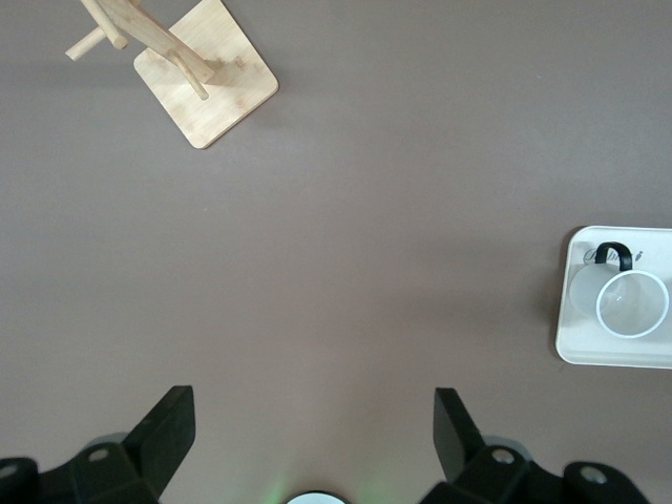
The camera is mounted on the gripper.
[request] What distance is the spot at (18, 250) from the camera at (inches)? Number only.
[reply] 26.1
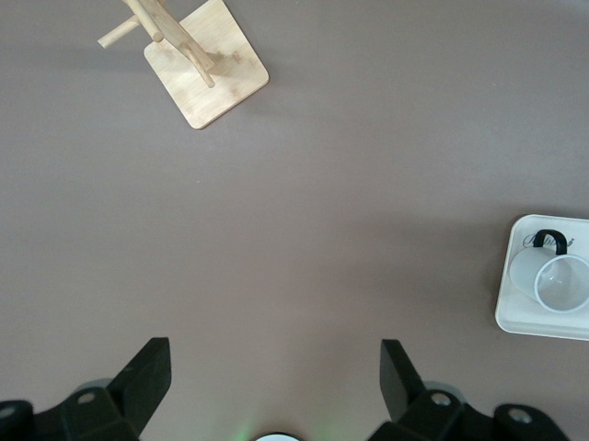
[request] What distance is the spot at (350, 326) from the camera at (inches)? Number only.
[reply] 26.4
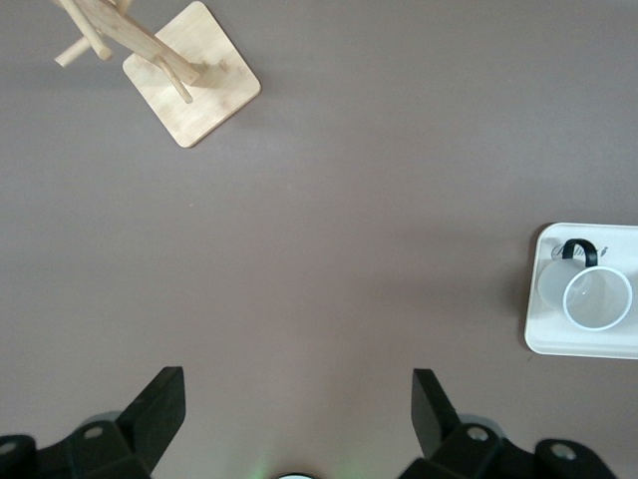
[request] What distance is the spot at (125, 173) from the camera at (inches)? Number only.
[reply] 24.9
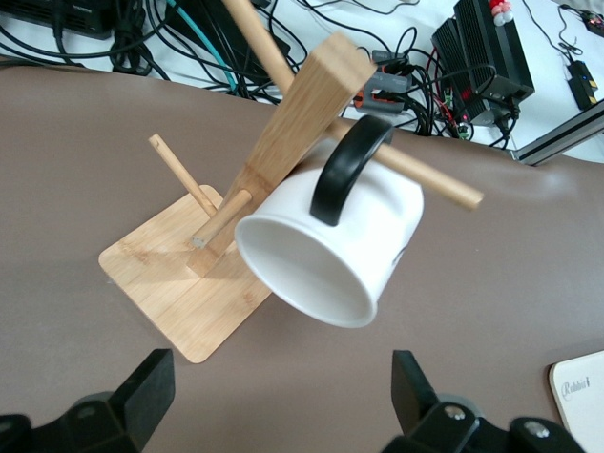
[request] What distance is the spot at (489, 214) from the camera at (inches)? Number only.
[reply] 28.1
